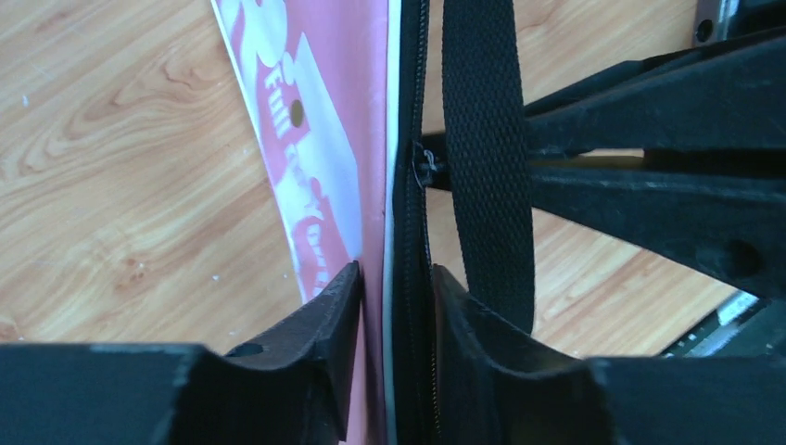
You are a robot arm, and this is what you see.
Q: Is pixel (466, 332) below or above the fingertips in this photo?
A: below
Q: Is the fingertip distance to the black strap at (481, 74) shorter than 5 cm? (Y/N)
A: N
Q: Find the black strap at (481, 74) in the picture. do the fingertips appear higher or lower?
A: lower
